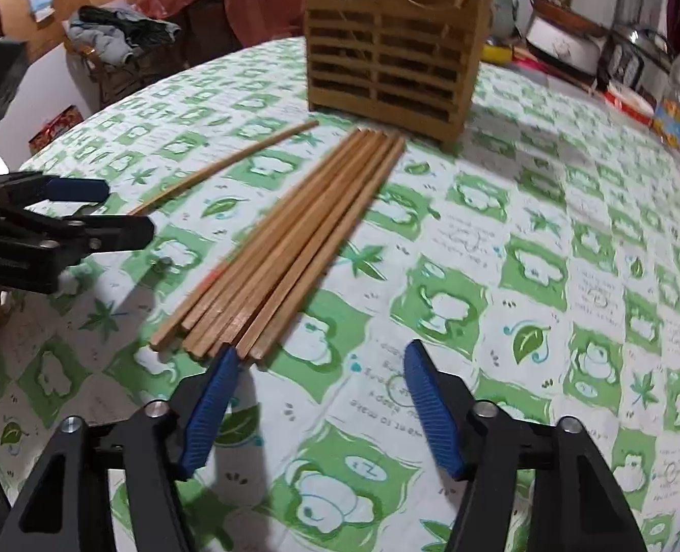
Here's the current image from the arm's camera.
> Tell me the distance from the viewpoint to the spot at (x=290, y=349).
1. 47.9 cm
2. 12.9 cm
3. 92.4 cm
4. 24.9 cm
2
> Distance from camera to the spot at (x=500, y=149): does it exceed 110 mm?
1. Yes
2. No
1
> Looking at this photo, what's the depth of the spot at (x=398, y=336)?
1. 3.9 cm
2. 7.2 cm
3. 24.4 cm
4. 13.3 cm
4
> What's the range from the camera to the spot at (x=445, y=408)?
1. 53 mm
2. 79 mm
2
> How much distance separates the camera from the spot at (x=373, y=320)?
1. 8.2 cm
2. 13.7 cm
2
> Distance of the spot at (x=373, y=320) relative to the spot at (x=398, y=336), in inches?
0.5 in
